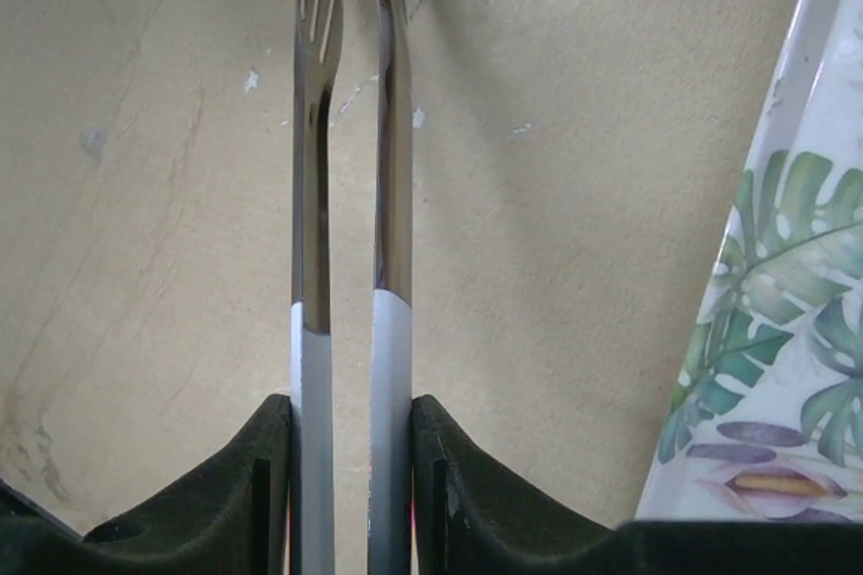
**Question:** How far left/right must the TCP travel to sit in line with the tray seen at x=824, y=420?
a. left by 13 centimeters
b. right by 13 centimeters
**Answer:** b

